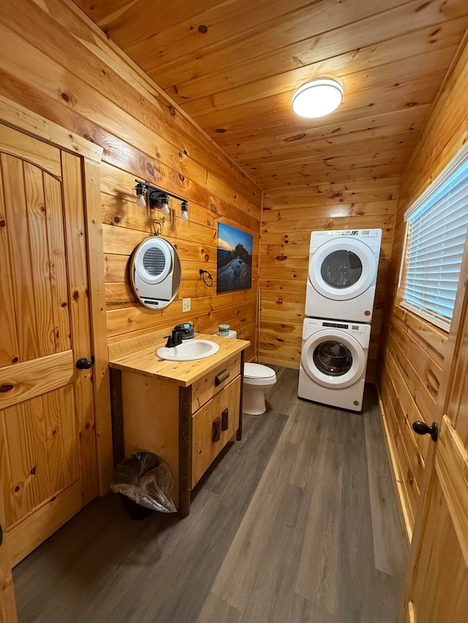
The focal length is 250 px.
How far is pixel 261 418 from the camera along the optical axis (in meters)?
2.32

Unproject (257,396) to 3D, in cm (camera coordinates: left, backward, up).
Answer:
(-22, -236, -81)

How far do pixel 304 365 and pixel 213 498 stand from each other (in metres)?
1.48

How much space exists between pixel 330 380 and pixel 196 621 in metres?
1.92

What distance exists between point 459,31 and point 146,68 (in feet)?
5.16

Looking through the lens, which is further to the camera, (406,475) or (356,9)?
(406,475)

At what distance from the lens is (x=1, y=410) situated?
3.31 ft

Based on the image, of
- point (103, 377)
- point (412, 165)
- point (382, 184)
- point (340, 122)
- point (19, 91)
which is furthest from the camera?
point (382, 184)

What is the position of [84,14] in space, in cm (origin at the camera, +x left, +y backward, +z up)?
(68, -114, 135)

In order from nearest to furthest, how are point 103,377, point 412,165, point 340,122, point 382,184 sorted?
point 103,377, point 340,122, point 412,165, point 382,184

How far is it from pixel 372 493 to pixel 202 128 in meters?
2.87

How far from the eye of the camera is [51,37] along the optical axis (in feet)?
3.40

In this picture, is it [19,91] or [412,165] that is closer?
[19,91]

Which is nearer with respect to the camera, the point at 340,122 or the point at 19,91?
the point at 19,91

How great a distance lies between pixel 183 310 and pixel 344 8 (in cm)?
182

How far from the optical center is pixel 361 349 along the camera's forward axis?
2.30m

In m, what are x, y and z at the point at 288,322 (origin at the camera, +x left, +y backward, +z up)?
(-0.74, -3.40, -0.15)

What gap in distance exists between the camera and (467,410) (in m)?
0.60

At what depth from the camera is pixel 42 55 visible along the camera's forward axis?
1014 millimetres

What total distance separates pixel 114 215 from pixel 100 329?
63 centimetres

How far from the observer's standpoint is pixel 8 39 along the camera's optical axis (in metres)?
0.92

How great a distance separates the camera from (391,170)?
262cm

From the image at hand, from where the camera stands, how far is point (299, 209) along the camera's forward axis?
10.4ft
